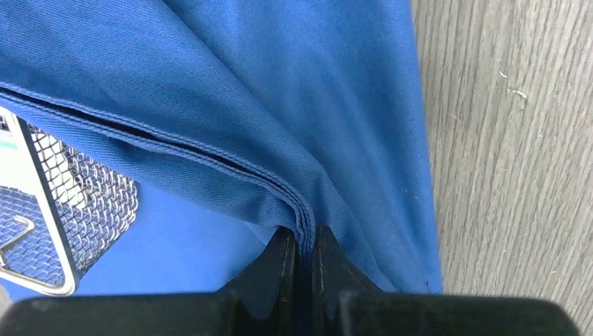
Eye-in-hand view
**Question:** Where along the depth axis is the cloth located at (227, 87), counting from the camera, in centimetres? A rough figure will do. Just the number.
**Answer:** 14

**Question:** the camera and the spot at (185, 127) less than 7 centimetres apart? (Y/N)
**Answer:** N

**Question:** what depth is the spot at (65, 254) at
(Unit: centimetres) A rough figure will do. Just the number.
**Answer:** 19

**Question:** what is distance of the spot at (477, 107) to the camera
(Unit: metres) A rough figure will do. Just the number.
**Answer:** 0.16

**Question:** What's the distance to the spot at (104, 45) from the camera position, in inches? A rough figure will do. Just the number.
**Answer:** 6

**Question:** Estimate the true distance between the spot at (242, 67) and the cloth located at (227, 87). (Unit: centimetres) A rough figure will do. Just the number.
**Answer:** 2

